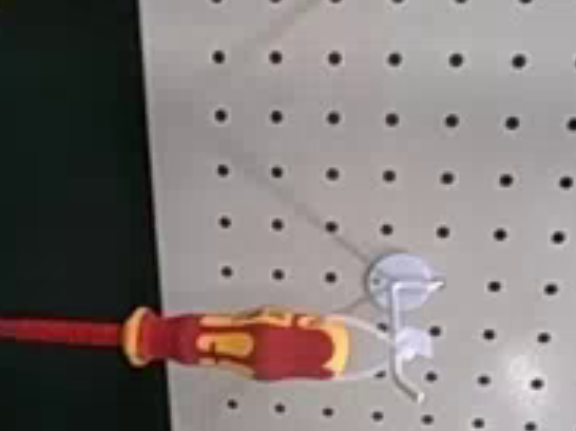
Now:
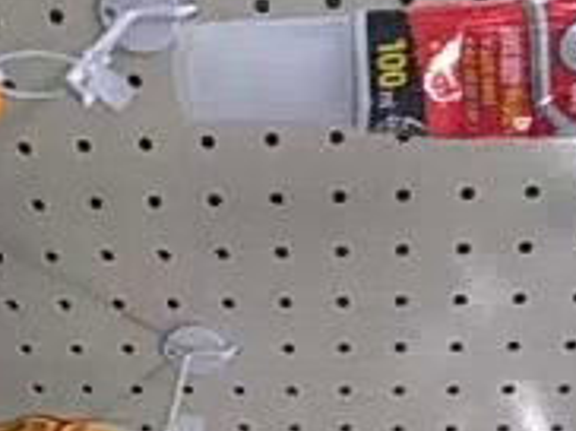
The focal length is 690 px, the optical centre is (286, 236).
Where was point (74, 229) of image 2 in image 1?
[305, 144]
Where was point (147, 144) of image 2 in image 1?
[396, 59]
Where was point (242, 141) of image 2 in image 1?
[491, 60]
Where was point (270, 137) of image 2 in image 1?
[518, 58]
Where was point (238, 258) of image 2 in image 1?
[463, 184]
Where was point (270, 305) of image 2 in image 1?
[484, 237]
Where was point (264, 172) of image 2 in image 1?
[505, 95]
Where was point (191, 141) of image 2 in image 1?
[440, 58]
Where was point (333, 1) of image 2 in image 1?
out of view
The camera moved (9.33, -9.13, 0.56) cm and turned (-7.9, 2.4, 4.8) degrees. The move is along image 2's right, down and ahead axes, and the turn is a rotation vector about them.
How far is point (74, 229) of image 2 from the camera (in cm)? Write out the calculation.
Match in image 1: (305, 144)
Lens distortion: small
With the camera's turn undone = (305, 144) rotated by (7.9, -2.4, -4.8) degrees = (264, 45)
Shift in x = 264 - 74 = 190 px
Pixels from centre = 264 - 286 = -22 px
Depth = (focal length * move right - pixels from centre * move ahead) / shift = (690 * 9.33 - (-22) * 0.56) / 190 = (6437.7 - (-12.32)) / 190 = 6450.02 / 190 = 33.9 cm
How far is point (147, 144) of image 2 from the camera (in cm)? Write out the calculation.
Match in image 1: (396, 59)
Lens distortion: small
With the camera's turn undone = (396, 59) rotated by (7.9, -2.4, -4.8) degrees = (351, -53)
Shift in x = 351 - 147 = 204 px
Pixels from centre = 351 - 286 = 65 px
Depth = (focal length * move right - pixels from centre * move ahead) / shift = (690 * 9.33 - 65 * 0.56) / 204 = (6437.7 - 36.4) / 204 = 6401.3 / 204 = 31.4 cm
